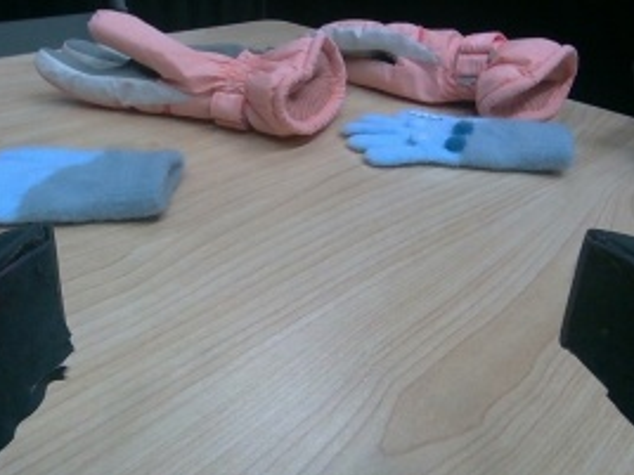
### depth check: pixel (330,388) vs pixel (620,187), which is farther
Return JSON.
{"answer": "pixel (620,187)"}

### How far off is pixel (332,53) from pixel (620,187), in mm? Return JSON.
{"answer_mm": 194}

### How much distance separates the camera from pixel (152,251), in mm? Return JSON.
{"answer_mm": 216}

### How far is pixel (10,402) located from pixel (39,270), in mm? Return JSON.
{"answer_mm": 20}

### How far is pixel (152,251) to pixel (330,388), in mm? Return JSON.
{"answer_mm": 99}

